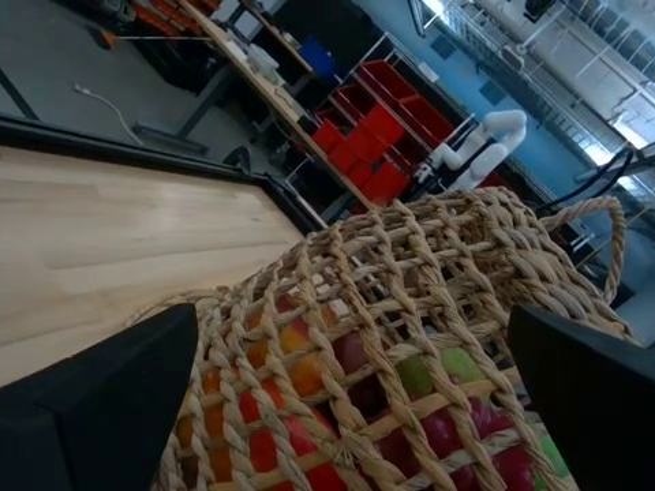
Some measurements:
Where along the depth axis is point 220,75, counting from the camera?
122.5 in

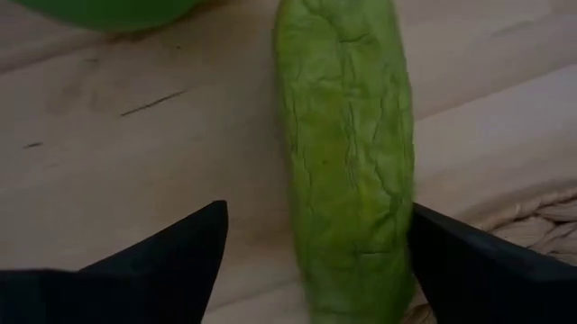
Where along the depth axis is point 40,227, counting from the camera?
4.3 in

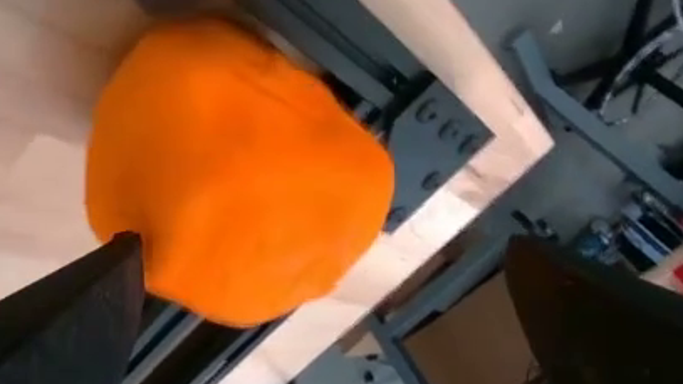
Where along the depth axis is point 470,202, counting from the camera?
13.3 in

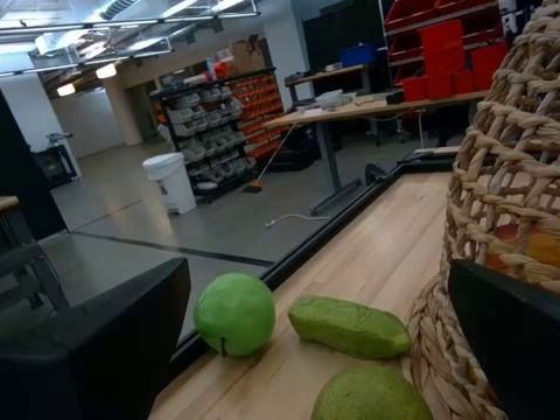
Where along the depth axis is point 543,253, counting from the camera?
7.2 in

